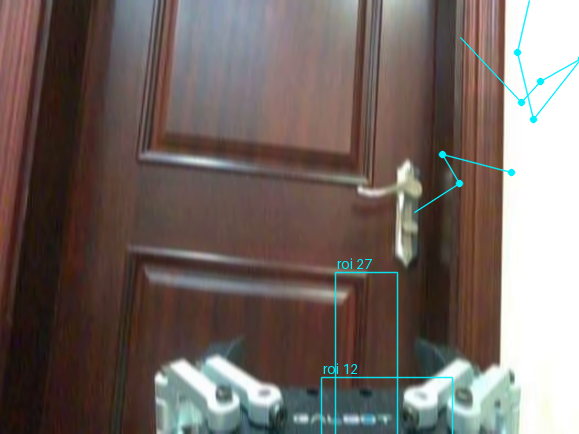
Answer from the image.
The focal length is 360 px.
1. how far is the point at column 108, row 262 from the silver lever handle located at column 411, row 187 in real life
549 millimetres.
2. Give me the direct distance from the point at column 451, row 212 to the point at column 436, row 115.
160 millimetres.
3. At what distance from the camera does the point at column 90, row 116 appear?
679 millimetres.
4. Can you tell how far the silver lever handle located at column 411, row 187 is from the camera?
642 millimetres.
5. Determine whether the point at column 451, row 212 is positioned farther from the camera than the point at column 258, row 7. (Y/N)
N.
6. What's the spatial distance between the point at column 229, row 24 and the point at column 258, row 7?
62 millimetres.
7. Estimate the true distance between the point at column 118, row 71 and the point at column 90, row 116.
80 millimetres.
